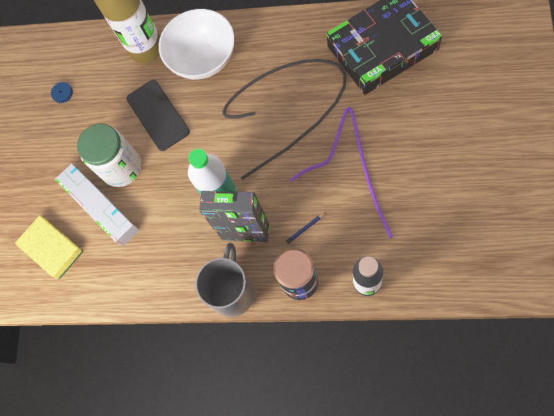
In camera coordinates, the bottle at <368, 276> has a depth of 1004 mm.
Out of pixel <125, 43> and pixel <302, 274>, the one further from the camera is pixel <125, 43>.
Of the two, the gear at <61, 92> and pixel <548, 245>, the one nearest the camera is pixel <548, 245>.
